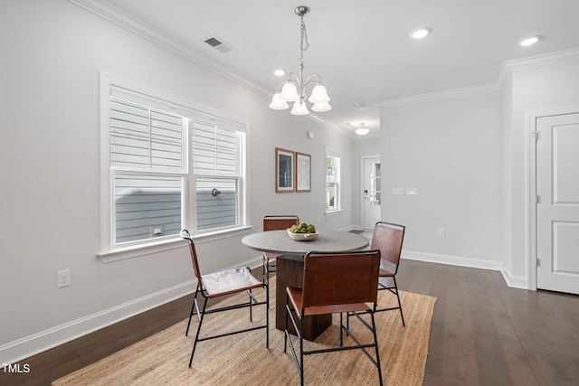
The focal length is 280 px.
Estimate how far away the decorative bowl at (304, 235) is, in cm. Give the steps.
Edge pixels: (286, 231), (318, 235)
Physical size ≈ 24.9 cm
Apparent size = sqrt((318 - 286)^2 + (235 - 231)^2) = 32 px
Depth = focal length * physical size / apparent size = 280 * 24.9 / 32 = 217.9 cm
